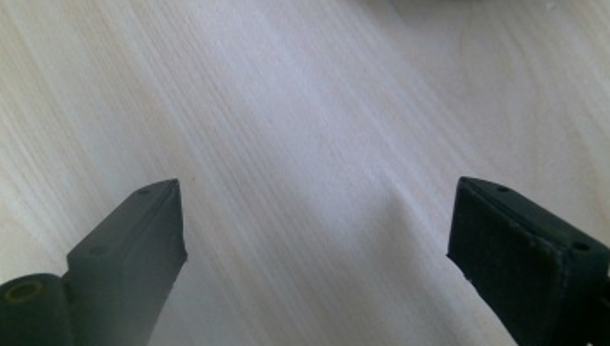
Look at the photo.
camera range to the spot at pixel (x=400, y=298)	130 millimetres
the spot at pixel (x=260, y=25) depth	137 millimetres
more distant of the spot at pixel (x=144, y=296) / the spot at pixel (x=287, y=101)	The spot at pixel (x=287, y=101)
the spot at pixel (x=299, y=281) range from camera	129 millimetres
